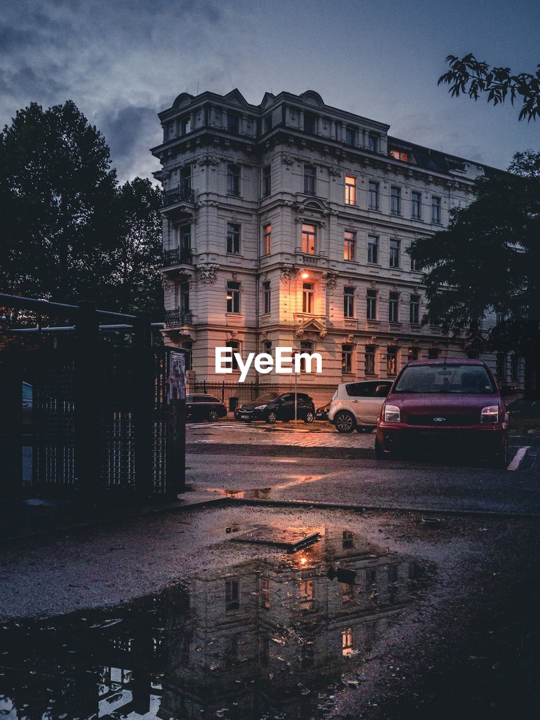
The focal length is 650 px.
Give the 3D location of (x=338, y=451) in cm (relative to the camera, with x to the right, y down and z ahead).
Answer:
(155, 207, 1465)

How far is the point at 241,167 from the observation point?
44.1m

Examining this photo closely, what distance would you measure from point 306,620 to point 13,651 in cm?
147

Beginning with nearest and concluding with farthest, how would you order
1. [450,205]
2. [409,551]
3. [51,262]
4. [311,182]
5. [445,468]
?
[409,551], [445,468], [51,262], [311,182], [450,205]

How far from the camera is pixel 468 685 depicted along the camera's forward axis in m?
2.71

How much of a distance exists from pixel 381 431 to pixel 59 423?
606cm

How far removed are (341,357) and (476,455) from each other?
3511 centimetres

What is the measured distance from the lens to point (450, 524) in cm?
618

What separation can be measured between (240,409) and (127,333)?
88.9 feet

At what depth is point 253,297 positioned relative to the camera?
44.8 meters

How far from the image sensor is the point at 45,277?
36.8m

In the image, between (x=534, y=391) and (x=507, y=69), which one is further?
(x=534, y=391)

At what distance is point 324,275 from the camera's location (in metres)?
44.6

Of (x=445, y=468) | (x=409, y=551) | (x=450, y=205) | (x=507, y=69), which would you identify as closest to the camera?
(x=409, y=551)

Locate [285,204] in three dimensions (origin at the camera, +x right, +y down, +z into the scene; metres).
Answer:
(1.02, -10.23, 42.59)

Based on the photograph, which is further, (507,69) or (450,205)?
(450,205)

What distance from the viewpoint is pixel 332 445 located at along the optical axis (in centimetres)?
1655

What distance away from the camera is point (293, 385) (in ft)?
139

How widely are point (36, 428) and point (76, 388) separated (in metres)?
0.91

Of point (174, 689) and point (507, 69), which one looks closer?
point (174, 689)

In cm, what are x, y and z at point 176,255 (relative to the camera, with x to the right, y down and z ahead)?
(-650, -724, 4497)

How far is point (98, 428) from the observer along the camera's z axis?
6.50m

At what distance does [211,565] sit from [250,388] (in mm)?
38912
